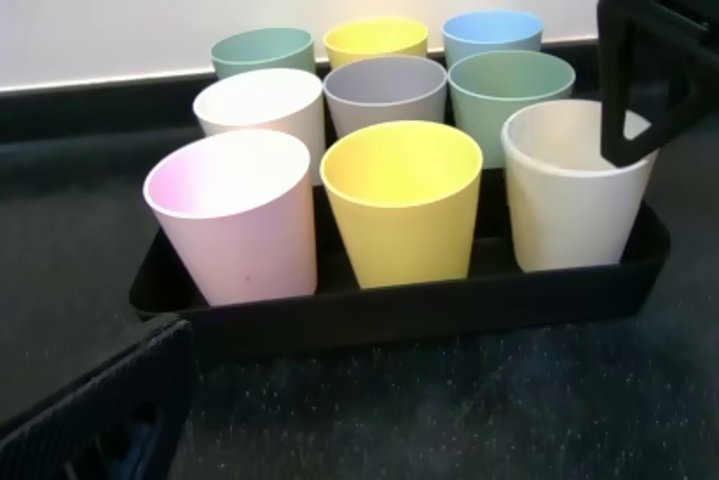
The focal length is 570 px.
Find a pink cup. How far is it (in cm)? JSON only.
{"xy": [227, 187], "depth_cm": 28.9}
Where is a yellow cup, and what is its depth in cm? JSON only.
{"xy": [402, 166], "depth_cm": 29.5}
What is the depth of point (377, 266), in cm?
25.6
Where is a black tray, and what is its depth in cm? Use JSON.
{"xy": [503, 299], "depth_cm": 27.1}
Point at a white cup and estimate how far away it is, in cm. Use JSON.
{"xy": [576, 194], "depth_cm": 25.0}
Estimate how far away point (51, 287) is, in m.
0.333
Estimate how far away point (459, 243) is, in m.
0.263
